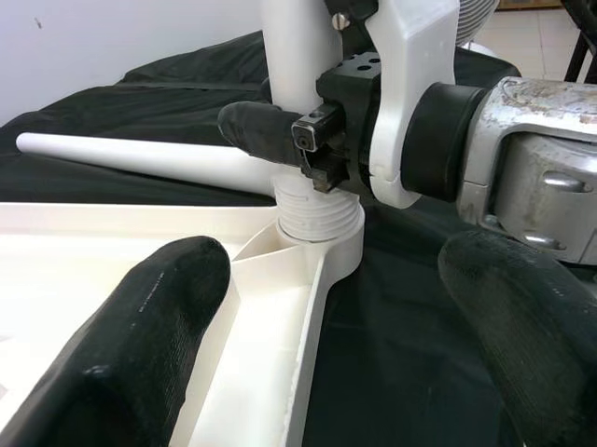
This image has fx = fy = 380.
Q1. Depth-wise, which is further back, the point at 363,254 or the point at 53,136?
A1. The point at 53,136.

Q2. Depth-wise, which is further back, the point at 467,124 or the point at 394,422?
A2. The point at 394,422.

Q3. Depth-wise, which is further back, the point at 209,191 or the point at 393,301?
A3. The point at 209,191.

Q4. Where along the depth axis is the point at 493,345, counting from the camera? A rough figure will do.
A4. 78 mm.

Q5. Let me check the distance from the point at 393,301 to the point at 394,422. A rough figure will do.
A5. 74 mm.

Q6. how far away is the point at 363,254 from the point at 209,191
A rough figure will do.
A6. 162 mm.

